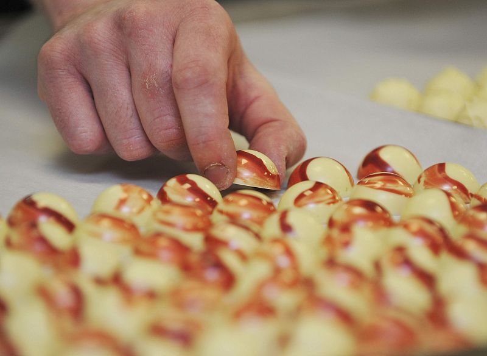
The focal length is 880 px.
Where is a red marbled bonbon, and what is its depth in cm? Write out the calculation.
Location: (36, 214)
Endpoints: (11, 210), (74, 222)
Size in pixels = √((74 - 11)² + (222 - 210)²) = 64 px
Physical size ≈ 2.8 cm
Distance = focal length · physical size / size in pixels = 880 · 2.8 / 64 = 38.5 cm
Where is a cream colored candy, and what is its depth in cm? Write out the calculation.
Location: (42, 222)
Endpoints: (8, 224), (78, 220)
Size in pixels = √((78 - 8)² + (224 - 220)²) = 70 px
Physical size ≈ 3.0 cm
Distance = focal length · physical size / size in pixels = 880 · 3.0 / 70 = 37.7 cm
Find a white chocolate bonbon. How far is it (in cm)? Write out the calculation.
Location: (190, 192)
Endpoints: (160, 188), (221, 196)
Size in pixels = √((221 - 160)² + (196 - 188)²) = 62 px
Physical size ≈ 2.9 cm
Distance = focal length · physical size / size in pixels = 880 · 2.9 / 62 = 41.2 cm
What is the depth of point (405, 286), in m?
0.331
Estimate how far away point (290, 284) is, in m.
0.330
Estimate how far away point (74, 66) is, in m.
0.499
